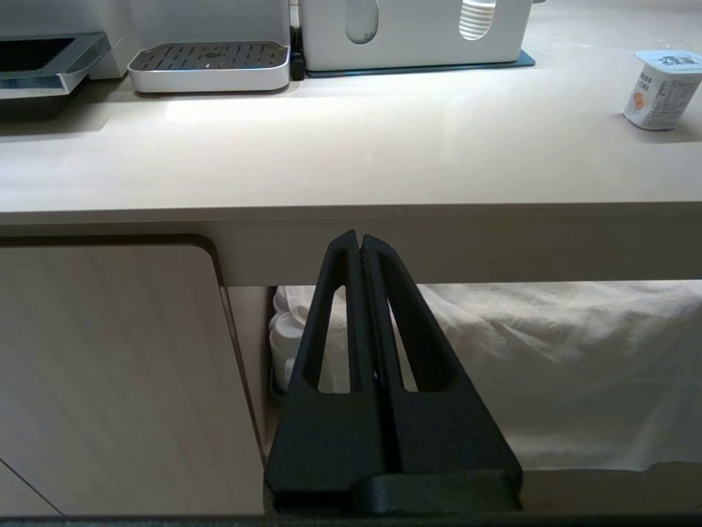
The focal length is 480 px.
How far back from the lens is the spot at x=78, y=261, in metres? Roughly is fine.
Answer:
It's 0.42 m away.
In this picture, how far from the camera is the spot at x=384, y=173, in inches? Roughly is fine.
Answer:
Somewhere near 17 in.
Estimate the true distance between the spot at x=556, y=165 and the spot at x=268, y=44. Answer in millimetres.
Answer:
Roughly 380 mm.
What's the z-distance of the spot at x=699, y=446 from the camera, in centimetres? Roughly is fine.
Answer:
Its depth is about 77 cm.
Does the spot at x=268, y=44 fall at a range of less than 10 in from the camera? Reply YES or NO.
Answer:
NO
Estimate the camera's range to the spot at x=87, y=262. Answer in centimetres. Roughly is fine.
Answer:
42 cm.
